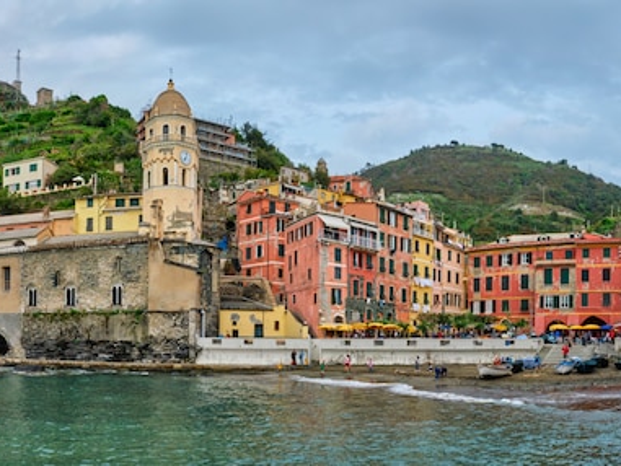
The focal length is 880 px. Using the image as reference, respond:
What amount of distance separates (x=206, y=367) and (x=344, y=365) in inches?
335

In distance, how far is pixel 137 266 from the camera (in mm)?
59597

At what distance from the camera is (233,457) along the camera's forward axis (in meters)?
23.3

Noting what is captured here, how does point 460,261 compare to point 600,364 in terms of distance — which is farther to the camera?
point 460,261

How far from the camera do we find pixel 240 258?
7318 centimetres

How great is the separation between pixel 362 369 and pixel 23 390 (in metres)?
18.8

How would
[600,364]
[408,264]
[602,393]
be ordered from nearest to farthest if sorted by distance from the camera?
[602,393]
[600,364]
[408,264]

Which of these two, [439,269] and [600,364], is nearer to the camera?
[600,364]

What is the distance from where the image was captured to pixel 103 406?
35314 mm

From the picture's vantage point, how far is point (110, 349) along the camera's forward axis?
59889mm

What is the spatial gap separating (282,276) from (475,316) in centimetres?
1598

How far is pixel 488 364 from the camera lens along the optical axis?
49.1 meters

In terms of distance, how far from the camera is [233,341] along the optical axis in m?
54.8

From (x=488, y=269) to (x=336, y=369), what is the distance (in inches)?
1090

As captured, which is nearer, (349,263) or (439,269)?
(349,263)

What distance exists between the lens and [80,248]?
6193cm

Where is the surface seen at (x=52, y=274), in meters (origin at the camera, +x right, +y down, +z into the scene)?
(-18.18, 2.94, 63.31)

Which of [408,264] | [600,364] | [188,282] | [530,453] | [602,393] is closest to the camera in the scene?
[530,453]

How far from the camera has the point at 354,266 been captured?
62.7 metres

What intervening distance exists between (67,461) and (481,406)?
16363 mm

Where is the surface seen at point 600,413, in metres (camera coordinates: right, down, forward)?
(10.12, 6.29, 30.18)

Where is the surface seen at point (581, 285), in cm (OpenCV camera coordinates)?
(2148, 421, 6880)

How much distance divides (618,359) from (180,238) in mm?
29717
